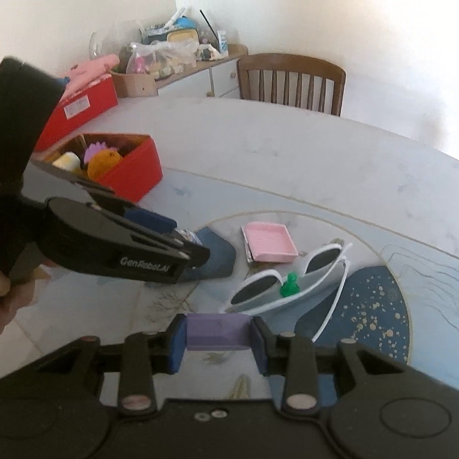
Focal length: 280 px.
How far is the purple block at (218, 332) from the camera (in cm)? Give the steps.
Actual span ≈ 1.8 cm
Opposite edges: (218, 313), (218, 350)
Apparent span = 350 − 313 = 37 px
Distance = focal length × actual span / apparent span = 280 × 1.8 / 37 = 13.6 cm
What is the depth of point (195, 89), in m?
0.817
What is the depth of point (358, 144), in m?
0.391
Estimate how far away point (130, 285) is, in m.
0.257
